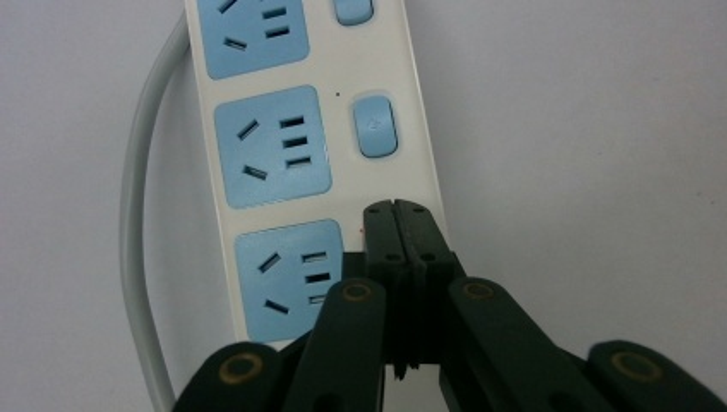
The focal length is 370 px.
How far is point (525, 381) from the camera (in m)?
0.051
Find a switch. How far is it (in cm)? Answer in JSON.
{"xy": [374, 126], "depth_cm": 11.2}
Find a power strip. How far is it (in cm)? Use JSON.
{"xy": [412, 129], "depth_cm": 11.2}
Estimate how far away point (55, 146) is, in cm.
15.8
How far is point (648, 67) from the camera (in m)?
0.133
